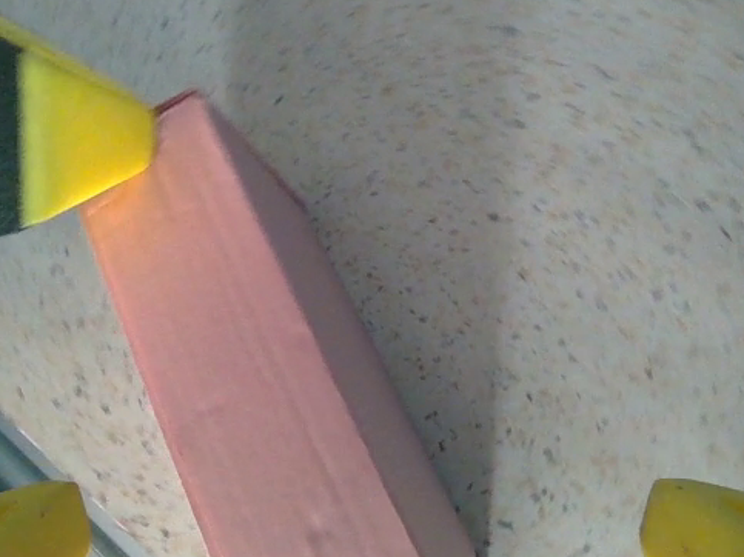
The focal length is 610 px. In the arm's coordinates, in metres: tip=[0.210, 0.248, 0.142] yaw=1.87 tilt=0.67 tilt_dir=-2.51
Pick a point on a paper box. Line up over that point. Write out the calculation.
Paper box: at (342, 551)
Going straight down, the gripper lands at: (403, 479)
Offset right in the image ≈ -0.013 m
Offset up in the image ≈ -0.014 m
Image right, in the arm's axes = (cos(yaw), sin(yaw)) = (cos(1.87), sin(1.87)) = (-0.295, 0.956)
Image up, in the arm's axes = (-sin(yaw), cos(yaw)) = (-0.956, -0.295)
Move = offset right * image right + offset up * image up = -0.013 * (-0.295, 0.956) + (-0.014) * (-0.956, -0.295) = (0.017, -0.008) m
New position = tip + move = (0.210, 0.248) + (0.017, -0.008) = (0.227, 0.240) m
Distance to move = sqrt(0.017^2 + (-0.008)^2) = 0.019 m
Already lined up (within 0.02 m)? 0.019 < 0.02, so yes
